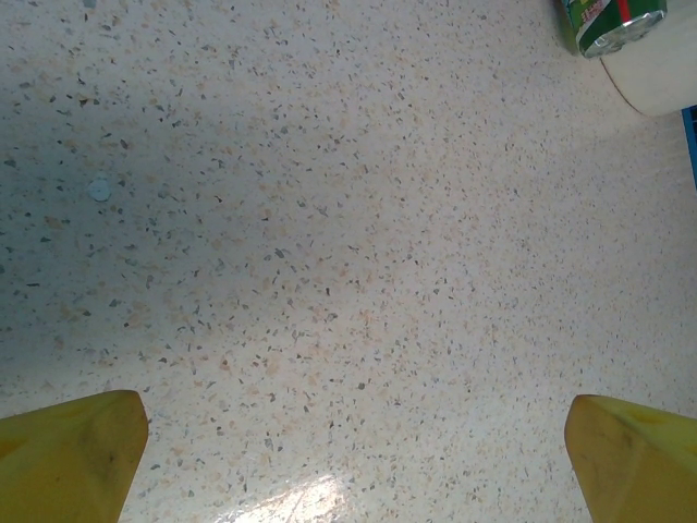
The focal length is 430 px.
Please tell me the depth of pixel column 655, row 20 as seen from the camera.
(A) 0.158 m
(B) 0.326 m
(B)

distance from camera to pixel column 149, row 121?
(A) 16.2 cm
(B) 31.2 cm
(A)

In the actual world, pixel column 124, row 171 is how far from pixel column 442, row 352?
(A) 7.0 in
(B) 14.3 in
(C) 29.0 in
(A)

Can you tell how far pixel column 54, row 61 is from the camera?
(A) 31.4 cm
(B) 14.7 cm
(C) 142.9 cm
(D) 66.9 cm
(B)

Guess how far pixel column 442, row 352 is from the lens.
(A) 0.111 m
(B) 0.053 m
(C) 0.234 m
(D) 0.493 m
(C)

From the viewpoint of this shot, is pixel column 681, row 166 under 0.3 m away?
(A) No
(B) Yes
(A)

